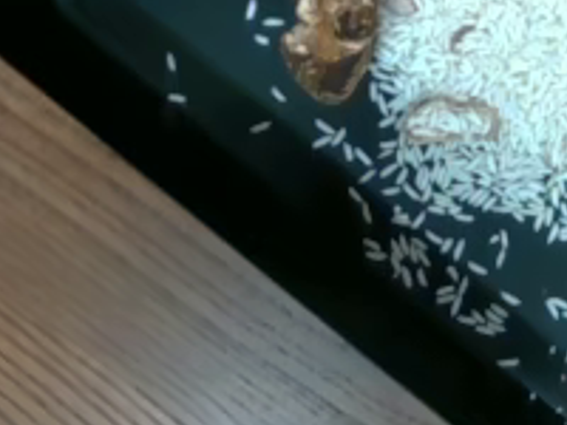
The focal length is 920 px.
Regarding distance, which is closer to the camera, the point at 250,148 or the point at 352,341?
the point at 352,341

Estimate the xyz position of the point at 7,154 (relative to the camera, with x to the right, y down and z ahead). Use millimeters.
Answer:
(-93, -20, 332)

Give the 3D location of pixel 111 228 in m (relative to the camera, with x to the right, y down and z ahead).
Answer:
(-0.057, 0.005, 0.326)

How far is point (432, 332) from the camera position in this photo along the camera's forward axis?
289 millimetres

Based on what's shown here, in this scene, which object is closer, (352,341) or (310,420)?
(352,341)

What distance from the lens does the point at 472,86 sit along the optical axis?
10.70 inches

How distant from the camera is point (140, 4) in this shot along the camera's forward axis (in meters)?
0.303

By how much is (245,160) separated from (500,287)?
91mm

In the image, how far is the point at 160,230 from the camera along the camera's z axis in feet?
1.050

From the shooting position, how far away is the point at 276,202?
0.980 ft

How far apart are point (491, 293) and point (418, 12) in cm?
9.0

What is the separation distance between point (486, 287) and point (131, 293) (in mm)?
123

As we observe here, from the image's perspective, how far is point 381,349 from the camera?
27.0 cm

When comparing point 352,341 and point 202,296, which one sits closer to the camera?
point 352,341

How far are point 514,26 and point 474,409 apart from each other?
11.5cm

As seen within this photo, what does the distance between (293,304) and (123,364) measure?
68mm

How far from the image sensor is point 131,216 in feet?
1.058

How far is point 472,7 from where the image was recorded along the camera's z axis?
0.267 m

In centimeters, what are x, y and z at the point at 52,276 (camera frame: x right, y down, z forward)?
(-7.9, 2.2, 33.6)

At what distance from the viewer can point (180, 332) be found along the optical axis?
12.81 inches
